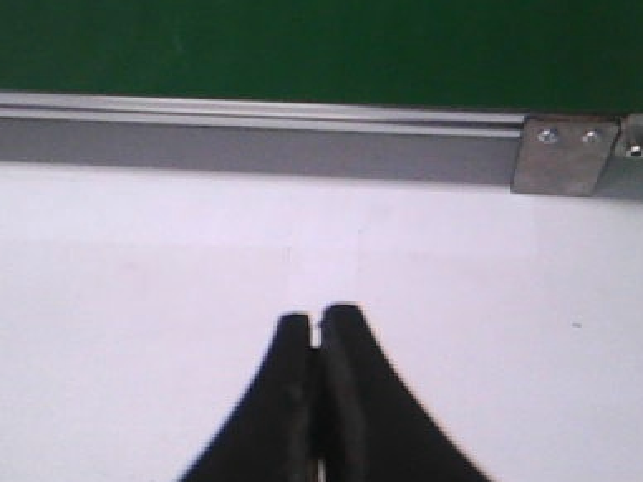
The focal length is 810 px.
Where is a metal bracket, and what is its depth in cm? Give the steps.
Pixel: (562, 153)
Opposite edges: (517, 154), (608, 157)
Apparent size = sqrt((608 - 517)^2 + (157 - 154)^2) = 91 px
True size: about 3.4 cm
Depth = focal length * true size / apparent size = 810 * 3.4 / 91 = 30.3 cm
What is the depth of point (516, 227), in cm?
33.9
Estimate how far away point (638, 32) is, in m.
0.293
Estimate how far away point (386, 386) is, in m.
0.090
